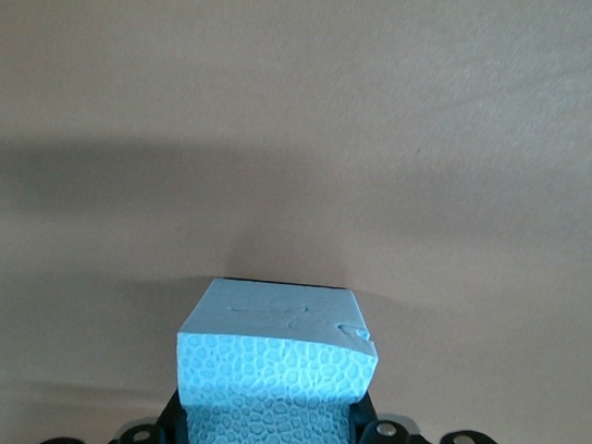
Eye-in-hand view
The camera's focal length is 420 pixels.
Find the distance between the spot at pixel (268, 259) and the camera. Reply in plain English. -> The distance between the lens and the spot at pixel (268, 259) is 18.3 centimetres.
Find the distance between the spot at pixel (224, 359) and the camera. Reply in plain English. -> The distance between the lens and the spot at pixel (224, 359) is 12.1 centimetres.
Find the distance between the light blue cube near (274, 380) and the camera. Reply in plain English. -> The distance between the lens and the light blue cube near (274, 380) is 12.3 centimetres.
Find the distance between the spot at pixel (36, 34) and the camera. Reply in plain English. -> The distance between the lens and the spot at pixel (36, 34) is 17.0 centimetres.
